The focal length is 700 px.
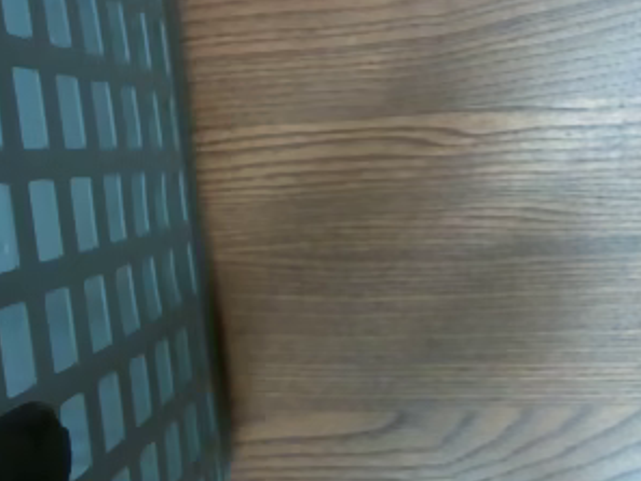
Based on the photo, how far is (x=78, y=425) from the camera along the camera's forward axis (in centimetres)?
9.4

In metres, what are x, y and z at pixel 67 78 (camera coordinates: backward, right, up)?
(-0.260, -0.087, 0.057)

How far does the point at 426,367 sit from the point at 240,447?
0.118 m

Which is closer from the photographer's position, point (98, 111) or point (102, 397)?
point (102, 397)

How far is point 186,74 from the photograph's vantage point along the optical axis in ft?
1.298

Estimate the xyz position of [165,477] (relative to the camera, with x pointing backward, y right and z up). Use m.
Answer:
(-0.308, -0.062, -0.097)

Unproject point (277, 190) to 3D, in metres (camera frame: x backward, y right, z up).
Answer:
(-0.392, -0.022, 0.027)

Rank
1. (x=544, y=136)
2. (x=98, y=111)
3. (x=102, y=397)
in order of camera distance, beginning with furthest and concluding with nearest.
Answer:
1. (x=544, y=136)
2. (x=98, y=111)
3. (x=102, y=397)

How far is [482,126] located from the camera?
1.168ft

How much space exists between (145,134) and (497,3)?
18.3 cm

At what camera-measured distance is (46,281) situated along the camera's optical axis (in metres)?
0.232

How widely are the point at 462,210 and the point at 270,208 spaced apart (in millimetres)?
105

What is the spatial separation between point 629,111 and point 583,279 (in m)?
0.090

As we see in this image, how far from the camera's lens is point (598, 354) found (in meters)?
0.355

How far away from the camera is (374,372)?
0.391 metres

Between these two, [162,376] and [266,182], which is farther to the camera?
[266,182]

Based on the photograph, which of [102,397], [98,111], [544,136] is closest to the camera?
[102,397]

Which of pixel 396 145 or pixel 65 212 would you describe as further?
pixel 396 145

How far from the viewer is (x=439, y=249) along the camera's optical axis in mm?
371

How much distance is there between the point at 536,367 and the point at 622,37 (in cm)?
17.8

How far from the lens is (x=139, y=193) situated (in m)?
0.312

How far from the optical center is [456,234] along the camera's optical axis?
14.47 inches

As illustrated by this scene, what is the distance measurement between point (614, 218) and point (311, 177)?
6.37 inches
